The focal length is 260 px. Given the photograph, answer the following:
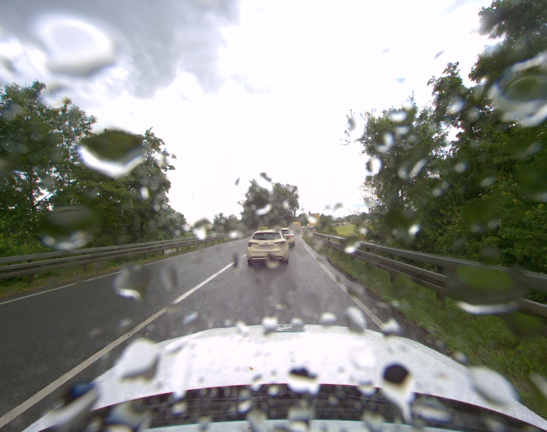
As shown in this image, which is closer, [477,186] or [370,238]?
[477,186]

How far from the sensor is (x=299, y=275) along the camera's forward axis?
805 centimetres

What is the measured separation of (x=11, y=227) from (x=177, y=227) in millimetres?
46548

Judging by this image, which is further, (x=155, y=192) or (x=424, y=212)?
(x=155, y=192)

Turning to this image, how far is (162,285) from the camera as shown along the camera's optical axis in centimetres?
688

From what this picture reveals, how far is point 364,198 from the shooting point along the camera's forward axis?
1389 centimetres

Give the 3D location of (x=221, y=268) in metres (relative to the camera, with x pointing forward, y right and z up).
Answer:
(9.94, -2.02, -2.02)

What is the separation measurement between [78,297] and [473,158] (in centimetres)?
1170

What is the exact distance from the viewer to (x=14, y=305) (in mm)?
5503

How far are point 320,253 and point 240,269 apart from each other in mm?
5882

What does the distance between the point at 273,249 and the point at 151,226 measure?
15.3 metres

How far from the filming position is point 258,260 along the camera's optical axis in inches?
401

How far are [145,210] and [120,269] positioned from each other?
871 cm

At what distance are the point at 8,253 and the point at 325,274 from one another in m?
10.3

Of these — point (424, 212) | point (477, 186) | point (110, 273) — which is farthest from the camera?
point (110, 273)

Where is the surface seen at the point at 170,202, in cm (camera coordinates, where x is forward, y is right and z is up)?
(1957, -771, 95)

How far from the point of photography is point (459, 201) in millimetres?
7525

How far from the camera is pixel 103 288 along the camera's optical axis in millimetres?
6916

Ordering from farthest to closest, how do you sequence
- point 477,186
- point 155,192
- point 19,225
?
point 155,192
point 19,225
point 477,186

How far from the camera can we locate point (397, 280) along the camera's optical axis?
673cm

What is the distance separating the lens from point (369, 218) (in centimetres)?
1287

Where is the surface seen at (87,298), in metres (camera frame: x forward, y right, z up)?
(6.05, -4.33, -1.91)

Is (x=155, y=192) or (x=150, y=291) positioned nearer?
(x=150, y=291)
